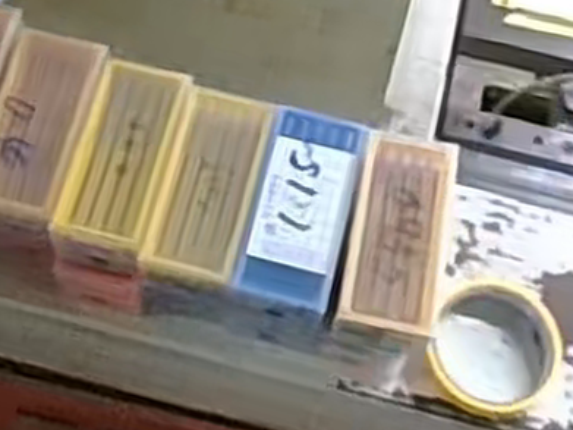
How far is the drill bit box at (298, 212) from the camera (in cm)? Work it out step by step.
Edges: (328, 116), (276, 302)
Physical size ≈ 11.9 cm
Size in the image = √((328 - 276)² + (302 - 116)²) = 193 px
Focal length ≈ 1120 px
Distance = focal length · physical size / size in the image = 1120 · 11.9 / 193 = 69.1 cm
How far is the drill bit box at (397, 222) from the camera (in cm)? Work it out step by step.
Edges: (414, 137), (380, 329)
Physical size ≈ 12.0 cm
Size in the image = √((414 - 380)² + (329 - 137)²) = 195 px
Distance = focal length · physical size / size in the image = 1120 · 12.0 / 195 = 68.9 cm
